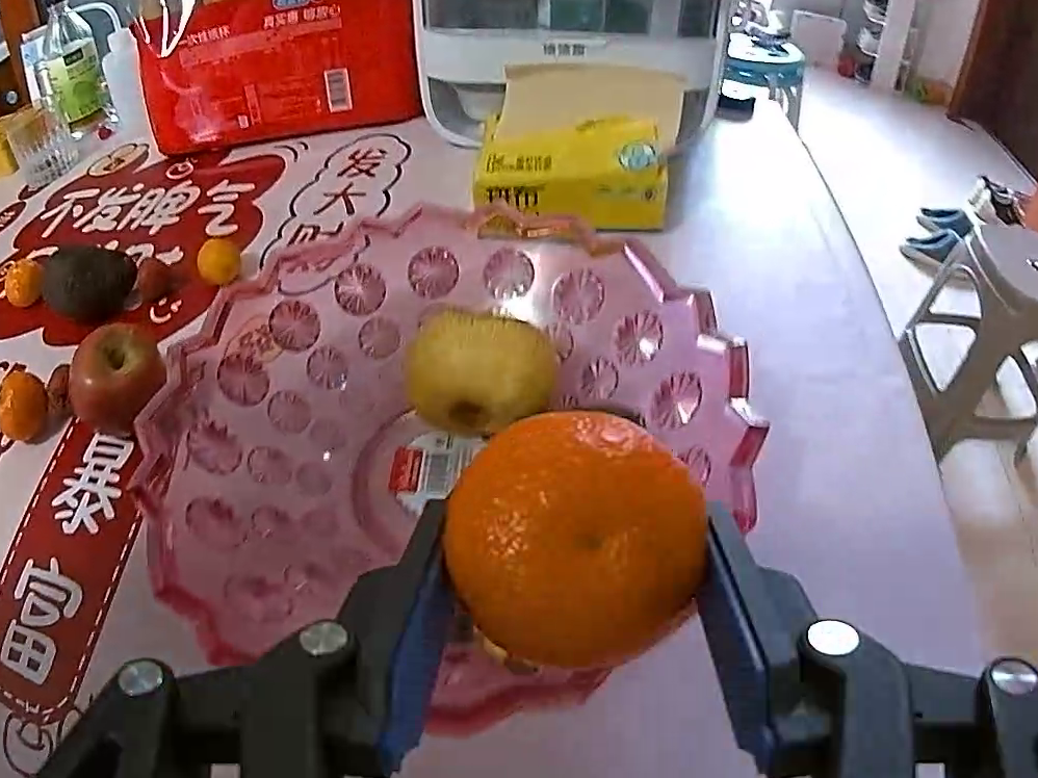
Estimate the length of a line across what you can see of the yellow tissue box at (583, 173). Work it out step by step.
Physical size ≈ 13.1 cm
Endpoints: (474, 173), (667, 173)
Apparent size = 667 - 474 = 193 px
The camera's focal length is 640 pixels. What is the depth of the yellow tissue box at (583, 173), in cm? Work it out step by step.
Depth = focal length * physical size / apparent size = 640 * 13.1 / 193 = 43.4 cm
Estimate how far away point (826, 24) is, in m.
2.63
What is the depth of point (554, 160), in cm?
42.1
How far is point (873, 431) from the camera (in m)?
0.34
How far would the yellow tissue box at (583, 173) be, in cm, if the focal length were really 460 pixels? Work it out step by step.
Depth = focal length * physical size / apparent size = 460 * 13.1 / 193 = 31.2 cm
